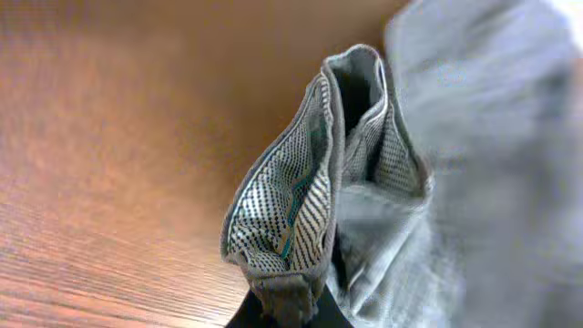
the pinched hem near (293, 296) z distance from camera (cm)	6.7
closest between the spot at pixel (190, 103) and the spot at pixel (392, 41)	spot at pixel (190, 103)
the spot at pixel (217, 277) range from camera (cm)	17.3
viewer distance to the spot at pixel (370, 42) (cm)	19.6
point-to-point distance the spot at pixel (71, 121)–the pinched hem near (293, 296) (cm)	13.9
